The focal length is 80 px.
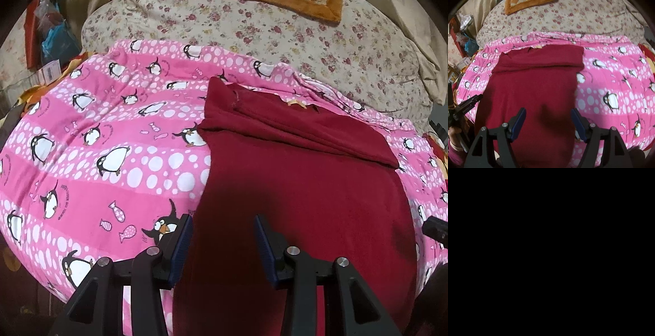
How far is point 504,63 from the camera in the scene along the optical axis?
0.291 meters

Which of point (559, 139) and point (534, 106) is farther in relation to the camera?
point (534, 106)

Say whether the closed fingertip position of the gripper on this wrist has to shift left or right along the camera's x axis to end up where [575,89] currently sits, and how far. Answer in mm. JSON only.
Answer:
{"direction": "right", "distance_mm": 62}

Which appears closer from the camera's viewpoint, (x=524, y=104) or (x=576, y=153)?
(x=576, y=153)

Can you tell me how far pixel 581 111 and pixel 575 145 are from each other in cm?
7.6

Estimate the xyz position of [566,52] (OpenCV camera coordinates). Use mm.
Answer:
(63, -119, 241)

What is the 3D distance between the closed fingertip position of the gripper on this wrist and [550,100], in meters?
0.053

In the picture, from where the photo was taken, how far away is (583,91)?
0.180 m

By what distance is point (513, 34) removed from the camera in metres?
0.425

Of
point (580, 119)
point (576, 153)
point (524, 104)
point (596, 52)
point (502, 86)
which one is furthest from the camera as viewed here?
point (596, 52)

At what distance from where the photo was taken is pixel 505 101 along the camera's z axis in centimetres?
20.8

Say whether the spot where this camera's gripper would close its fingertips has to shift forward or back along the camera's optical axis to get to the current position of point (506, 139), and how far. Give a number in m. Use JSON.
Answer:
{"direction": "back", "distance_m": 0.076}

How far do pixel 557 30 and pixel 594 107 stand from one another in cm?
40.5

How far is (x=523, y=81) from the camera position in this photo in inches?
9.20

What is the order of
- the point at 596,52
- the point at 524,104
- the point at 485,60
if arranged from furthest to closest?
the point at 485,60
the point at 596,52
the point at 524,104

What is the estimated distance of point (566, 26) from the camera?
0.328m

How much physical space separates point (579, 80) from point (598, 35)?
33.2 cm

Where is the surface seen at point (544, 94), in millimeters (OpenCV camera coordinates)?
(-9, 16, 194)

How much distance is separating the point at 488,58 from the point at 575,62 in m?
0.622

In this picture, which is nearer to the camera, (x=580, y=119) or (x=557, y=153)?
(x=580, y=119)

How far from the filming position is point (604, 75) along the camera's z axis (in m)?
0.187

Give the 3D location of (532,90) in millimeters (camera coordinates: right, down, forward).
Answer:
(-42, 6, 209)

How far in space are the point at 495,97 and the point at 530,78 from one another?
14.1 centimetres

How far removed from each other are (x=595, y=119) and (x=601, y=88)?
0.082 meters

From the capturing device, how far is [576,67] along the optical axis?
210mm

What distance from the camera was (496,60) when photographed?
1.450 feet

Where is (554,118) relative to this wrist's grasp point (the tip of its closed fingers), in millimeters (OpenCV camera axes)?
(13, 29, 31)
